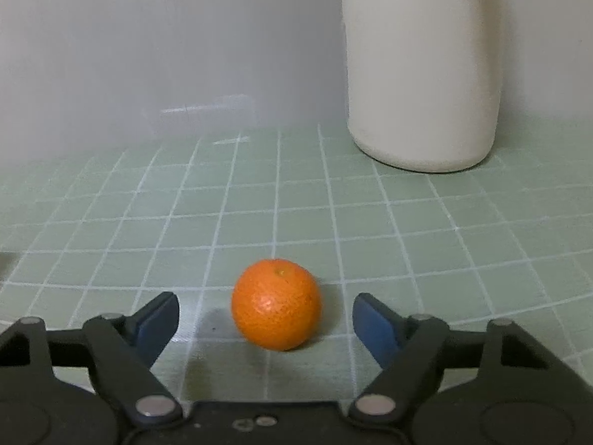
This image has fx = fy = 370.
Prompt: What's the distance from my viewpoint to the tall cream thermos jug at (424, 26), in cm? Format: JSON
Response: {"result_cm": 19.4}

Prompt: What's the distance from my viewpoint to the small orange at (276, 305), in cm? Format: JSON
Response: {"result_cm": 13.8}

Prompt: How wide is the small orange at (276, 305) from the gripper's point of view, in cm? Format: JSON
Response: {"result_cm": 3.7}

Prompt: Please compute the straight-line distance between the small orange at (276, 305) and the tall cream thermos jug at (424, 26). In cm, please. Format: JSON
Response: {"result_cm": 18.5}

